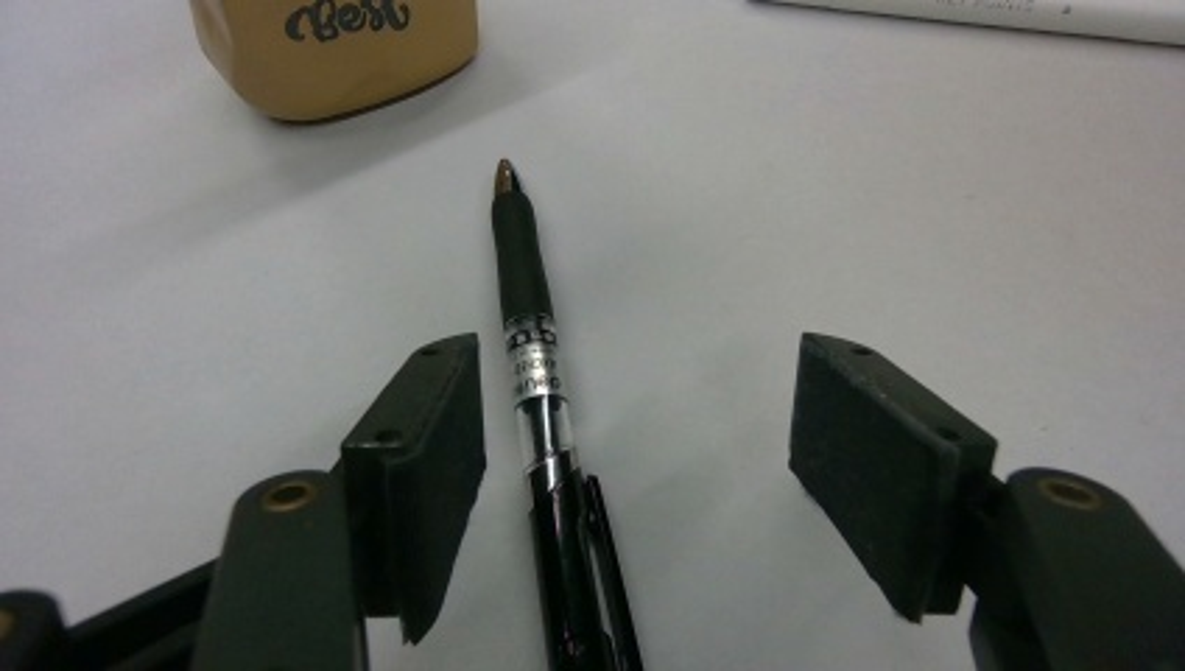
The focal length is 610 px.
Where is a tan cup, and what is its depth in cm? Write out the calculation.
Pixel: (336, 48)
Edge pixels: (213, 61), (468, 61)
Size in pixels = 468 - 213 = 255 px
Real size ≈ 7.2 cm
Distance = focal length × real size / size in pixels = 610 × 7.2 / 255 = 17.2 cm
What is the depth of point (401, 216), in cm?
16.9
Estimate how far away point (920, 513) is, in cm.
7.0
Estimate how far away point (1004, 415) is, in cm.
13.2
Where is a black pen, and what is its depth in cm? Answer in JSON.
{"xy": [532, 350], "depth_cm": 13.5}
